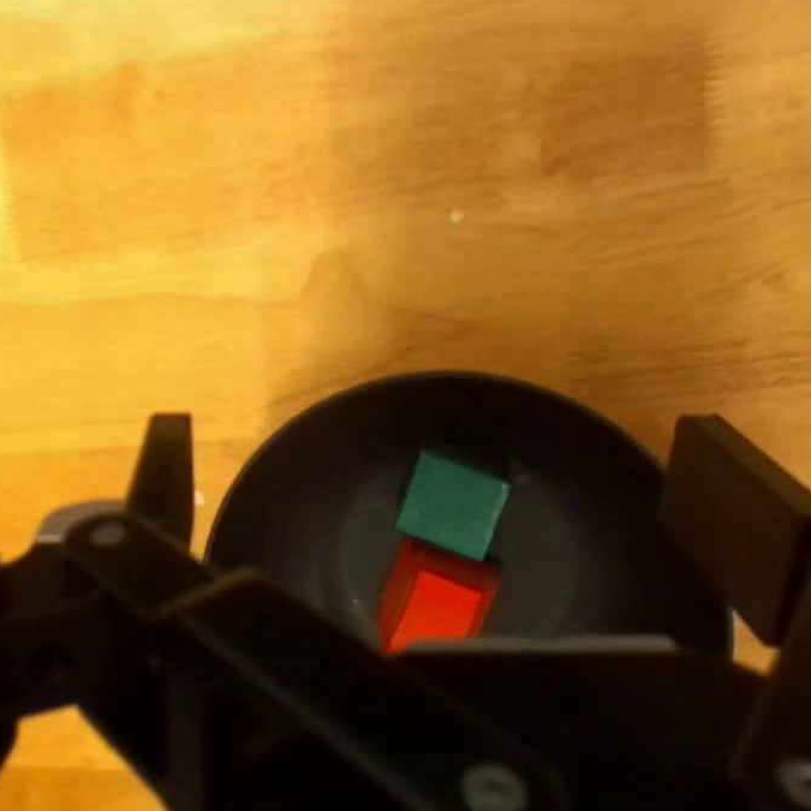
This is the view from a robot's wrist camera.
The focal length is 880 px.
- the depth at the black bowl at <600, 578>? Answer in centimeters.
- About 33.1 centimeters
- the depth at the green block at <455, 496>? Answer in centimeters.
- About 32.8 centimeters
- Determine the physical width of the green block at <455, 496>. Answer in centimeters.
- About 3.4 centimeters
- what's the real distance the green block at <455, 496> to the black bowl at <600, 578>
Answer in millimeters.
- About 63 millimeters
